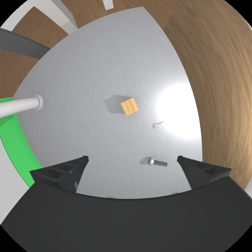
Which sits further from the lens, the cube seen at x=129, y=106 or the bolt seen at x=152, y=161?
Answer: the bolt
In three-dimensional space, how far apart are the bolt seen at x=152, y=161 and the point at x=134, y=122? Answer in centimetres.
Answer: approx. 18.3 centimeters
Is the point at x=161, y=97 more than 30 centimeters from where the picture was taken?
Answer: yep
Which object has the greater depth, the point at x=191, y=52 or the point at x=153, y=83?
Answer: the point at x=191, y=52
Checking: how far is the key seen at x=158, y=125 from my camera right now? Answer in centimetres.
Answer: approx. 38.3 centimeters
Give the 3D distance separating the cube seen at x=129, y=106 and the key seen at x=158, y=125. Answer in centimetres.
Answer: approx. 14.5 centimeters
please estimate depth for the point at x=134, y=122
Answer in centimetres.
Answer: approx. 38.7 centimeters
